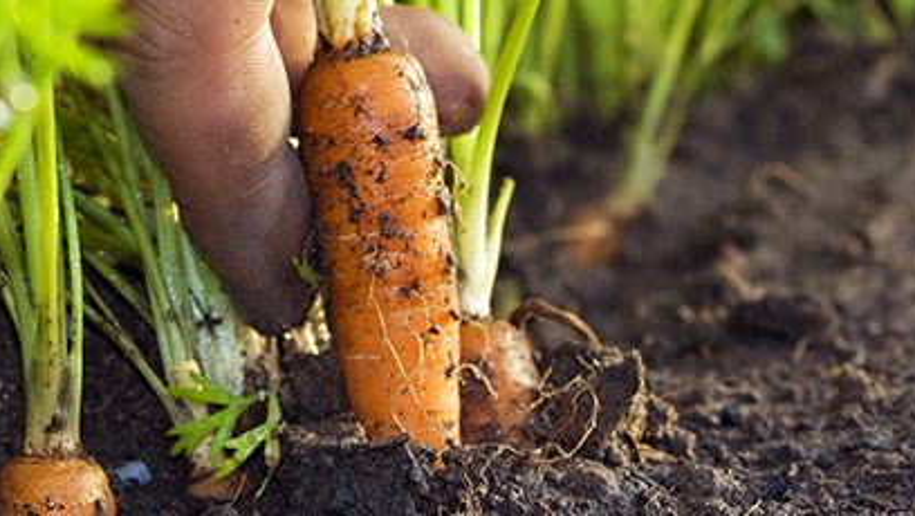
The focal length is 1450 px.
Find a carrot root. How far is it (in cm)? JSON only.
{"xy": [382, 238], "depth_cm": 33.4}
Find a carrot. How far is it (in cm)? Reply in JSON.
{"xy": [505, 371], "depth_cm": 36.2}
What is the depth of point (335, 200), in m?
0.332
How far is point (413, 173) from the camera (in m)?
0.333
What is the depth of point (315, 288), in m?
0.344
